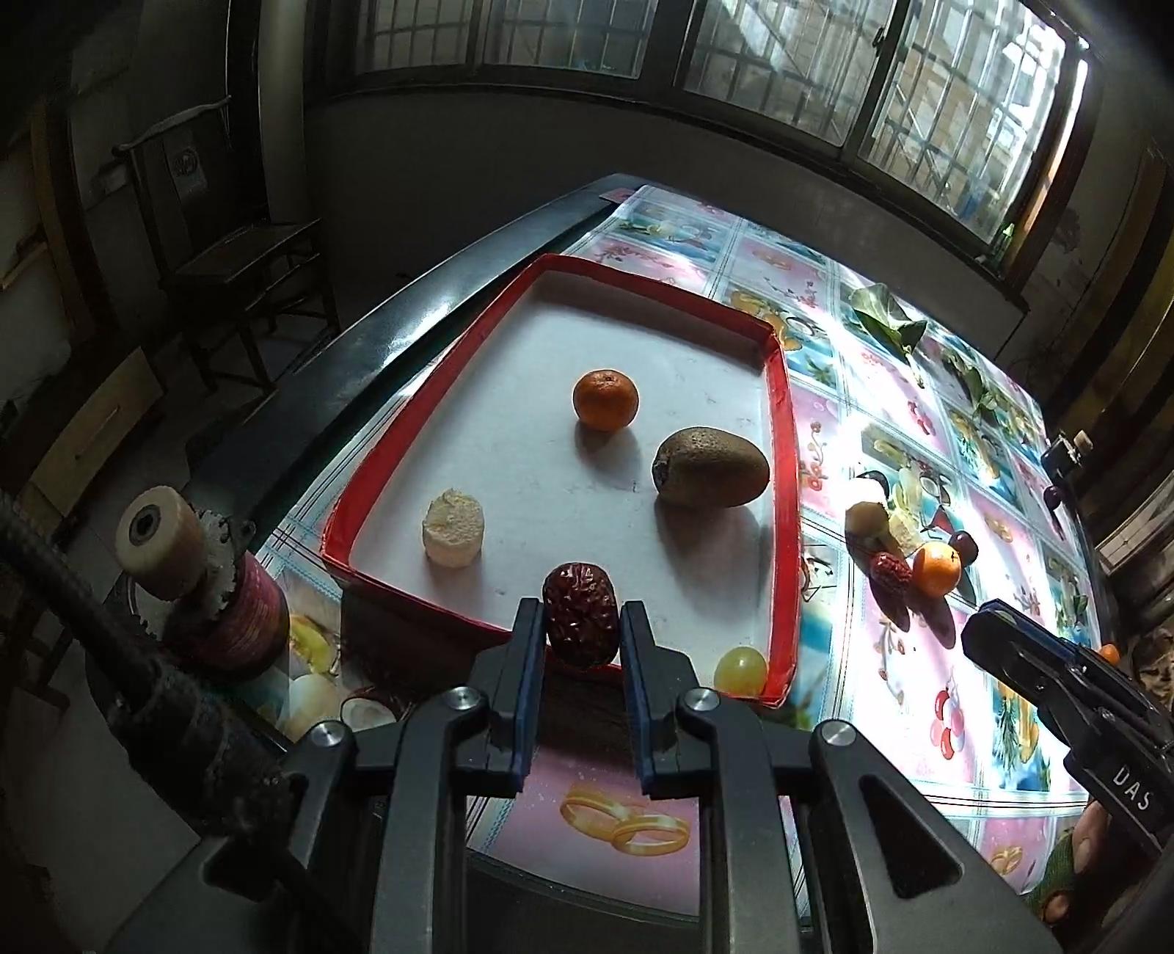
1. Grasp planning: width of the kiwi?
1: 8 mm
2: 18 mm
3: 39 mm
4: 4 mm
3
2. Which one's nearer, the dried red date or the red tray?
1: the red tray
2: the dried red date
2
